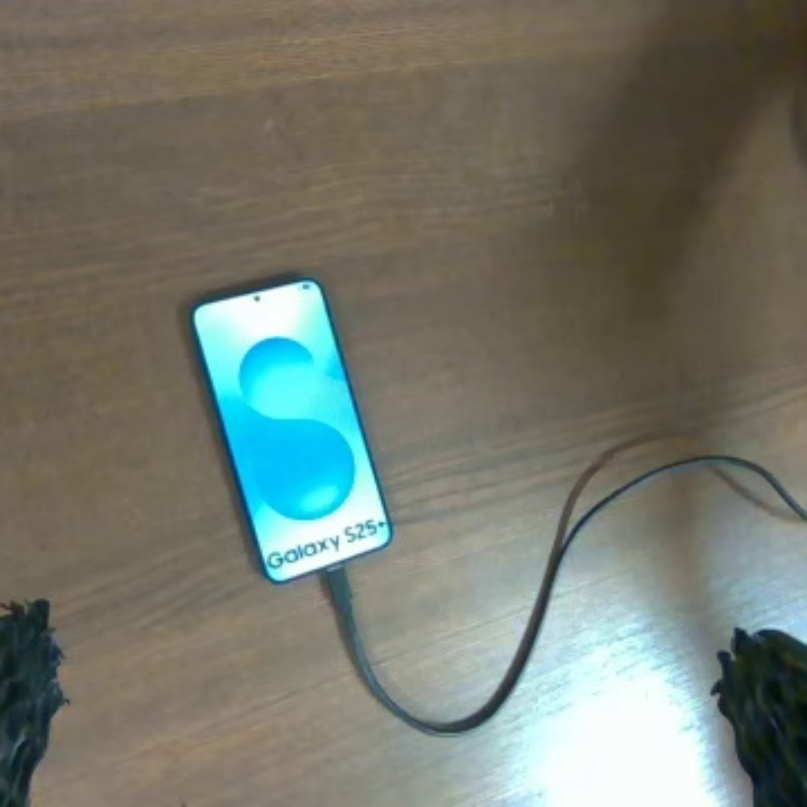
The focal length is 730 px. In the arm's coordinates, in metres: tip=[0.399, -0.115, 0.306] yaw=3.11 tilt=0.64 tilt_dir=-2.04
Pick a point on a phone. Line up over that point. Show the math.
Phone: pixel (294, 436)
Spot straight below the gripper: (223, 531)
Offset right in the picture: about 0.036 m
Offset up in the picture: about 0.052 m
Picture right, in the arm's axes = (cos(yaw), sin(yaw)) = (cos(3.11), sin(3.11)) = (-1.000, 0.032)
Picture up, in the arm's axes = (-sin(yaw), cos(yaw)) = (-0.032, -1.000)
Move = offset right * picture right + offset up * picture up = 0.036 * (-1.000, 0.032) + 0.052 * (-0.032, -1.000) = (-0.038, -0.051) m
New position = tip + move = (0.399, -0.115) + (-0.038, -0.051) = (0.361, -0.166) m
Distance to move = sqrt((-0.038)^2 + (-0.051)^2) = 0.064 m
Lined up already (within 0.02 m)? 0.064 >= 0.02, so no
